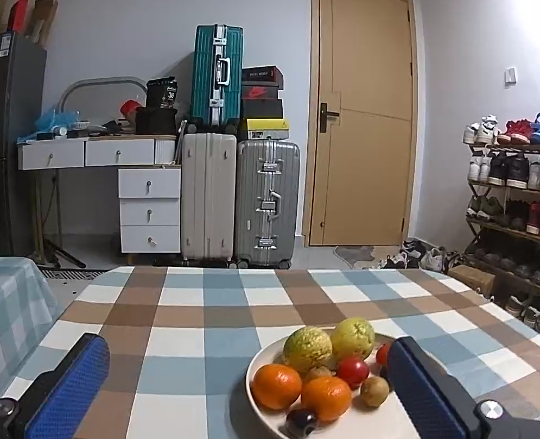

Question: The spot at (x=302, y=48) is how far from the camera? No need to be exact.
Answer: 2.4 meters

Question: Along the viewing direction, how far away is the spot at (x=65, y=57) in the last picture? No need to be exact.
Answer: 2.0 meters

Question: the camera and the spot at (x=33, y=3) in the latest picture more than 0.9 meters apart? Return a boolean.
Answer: true

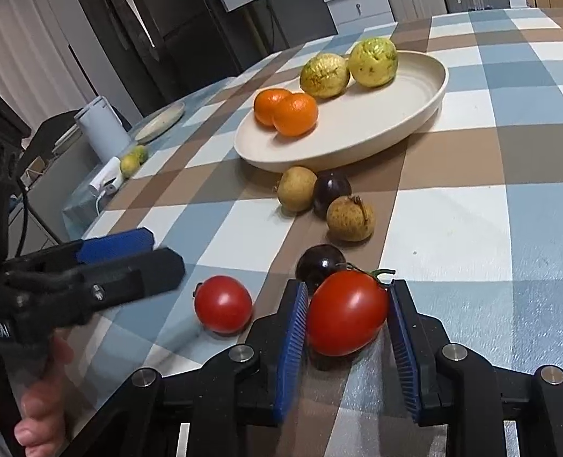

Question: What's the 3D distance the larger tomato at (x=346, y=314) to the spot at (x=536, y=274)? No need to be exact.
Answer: 0.1 meters

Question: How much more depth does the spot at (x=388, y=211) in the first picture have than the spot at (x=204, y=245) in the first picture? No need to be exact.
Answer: 0.8 meters

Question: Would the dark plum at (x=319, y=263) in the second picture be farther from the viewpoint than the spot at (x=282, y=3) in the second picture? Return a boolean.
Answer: false

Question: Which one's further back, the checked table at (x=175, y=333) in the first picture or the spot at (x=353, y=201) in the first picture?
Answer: the spot at (x=353, y=201) in the first picture

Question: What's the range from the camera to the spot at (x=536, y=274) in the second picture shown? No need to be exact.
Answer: 0.1 meters

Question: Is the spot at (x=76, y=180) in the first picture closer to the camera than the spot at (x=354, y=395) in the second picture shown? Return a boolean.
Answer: false

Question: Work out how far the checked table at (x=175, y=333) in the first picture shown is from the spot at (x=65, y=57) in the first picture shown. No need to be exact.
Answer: 2.6 meters

